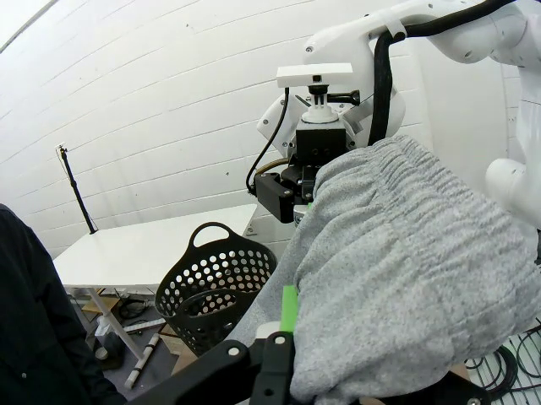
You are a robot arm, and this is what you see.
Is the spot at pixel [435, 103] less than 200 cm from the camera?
Yes
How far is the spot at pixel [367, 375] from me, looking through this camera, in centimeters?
7.8 cm
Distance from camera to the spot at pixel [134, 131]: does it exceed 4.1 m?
No
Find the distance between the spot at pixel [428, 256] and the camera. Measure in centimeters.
8.9 cm
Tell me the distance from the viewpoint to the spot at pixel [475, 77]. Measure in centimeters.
131.5 cm
